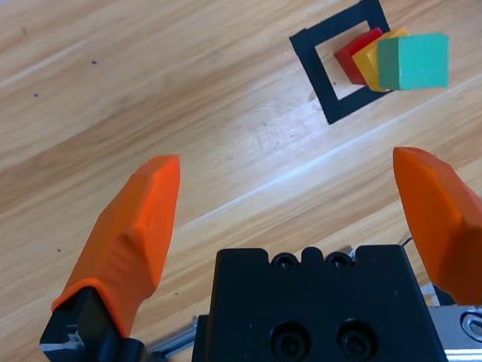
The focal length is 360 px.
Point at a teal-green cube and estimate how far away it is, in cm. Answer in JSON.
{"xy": [411, 61], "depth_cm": 27.2}
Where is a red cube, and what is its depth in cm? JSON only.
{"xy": [344, 54], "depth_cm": 35.4}
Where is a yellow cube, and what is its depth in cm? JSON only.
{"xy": [367, 58], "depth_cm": 30.9}
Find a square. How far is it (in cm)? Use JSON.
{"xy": [367, 10], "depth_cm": 37.9}
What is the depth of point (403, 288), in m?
0.071
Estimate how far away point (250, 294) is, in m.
0.070
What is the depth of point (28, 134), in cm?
36.8
